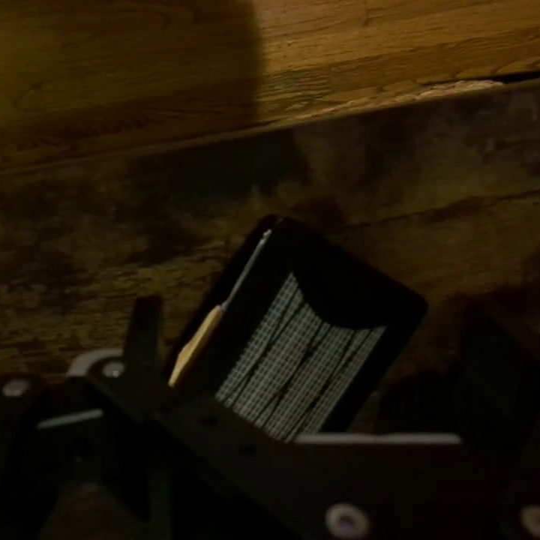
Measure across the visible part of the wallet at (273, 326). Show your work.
Physical span ≈ 8.9 cm
Edge pixels: (210, 289), (373, 386)
Apparent span = √((373 − 210)² + (386 − 289)²) = 190 px
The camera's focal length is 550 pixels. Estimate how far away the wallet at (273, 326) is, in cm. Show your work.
Depth = focal length × physical span ÷ apparent span = 550 × 8.9 ÷ 190 = 25.8 cm
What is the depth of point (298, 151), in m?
0.246
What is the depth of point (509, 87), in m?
0.249
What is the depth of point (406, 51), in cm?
98.7
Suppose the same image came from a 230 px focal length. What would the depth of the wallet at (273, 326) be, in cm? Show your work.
Depth = focal length × physical span ÷ apparent span = 230 × 8.9 ÷ 190 = 10.8 cm
